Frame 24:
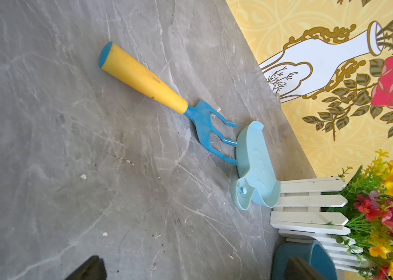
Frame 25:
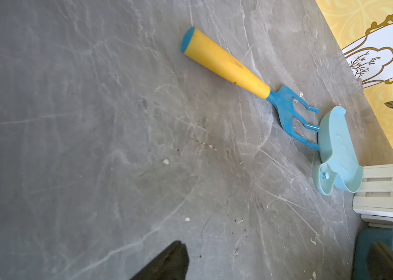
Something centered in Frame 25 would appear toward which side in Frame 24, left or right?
Left

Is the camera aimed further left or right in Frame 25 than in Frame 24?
Left

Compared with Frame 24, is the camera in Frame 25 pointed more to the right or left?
Left

